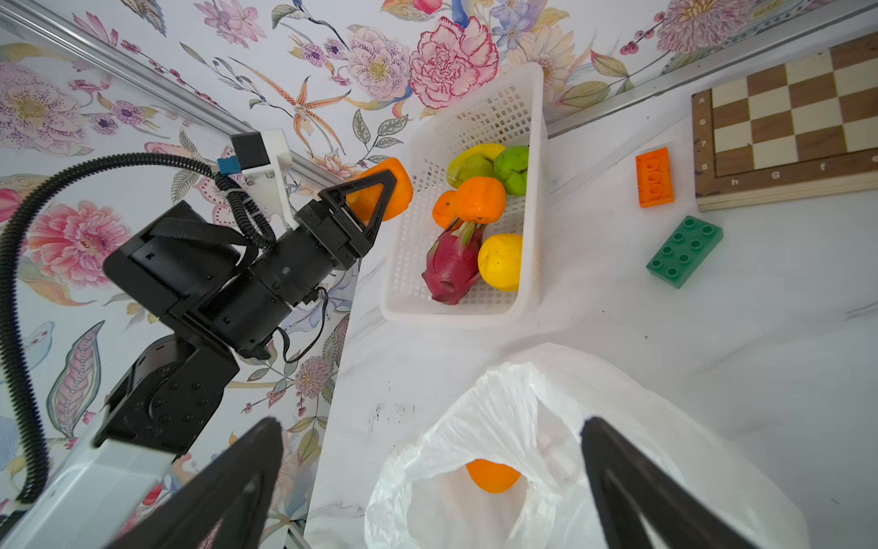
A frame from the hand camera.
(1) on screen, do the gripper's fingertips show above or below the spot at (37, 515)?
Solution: Above.
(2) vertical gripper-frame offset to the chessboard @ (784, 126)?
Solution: Up by 0.063 m.
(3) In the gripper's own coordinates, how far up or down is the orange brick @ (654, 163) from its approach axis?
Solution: Up by 0.020 m.
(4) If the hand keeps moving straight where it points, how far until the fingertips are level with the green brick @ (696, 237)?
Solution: Around 0.219 m.
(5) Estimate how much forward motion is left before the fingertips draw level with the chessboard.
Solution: Around 0.231 m.
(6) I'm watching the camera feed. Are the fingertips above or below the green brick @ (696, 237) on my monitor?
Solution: Below.
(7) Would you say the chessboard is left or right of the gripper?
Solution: Right.
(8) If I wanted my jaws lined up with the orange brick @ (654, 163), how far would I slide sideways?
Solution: Right by 0.274 m.
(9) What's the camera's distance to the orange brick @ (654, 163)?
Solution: Around 0.364 m.
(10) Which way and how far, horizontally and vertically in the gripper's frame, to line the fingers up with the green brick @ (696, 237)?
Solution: Right by 0.273 m, down by 0.032 m.
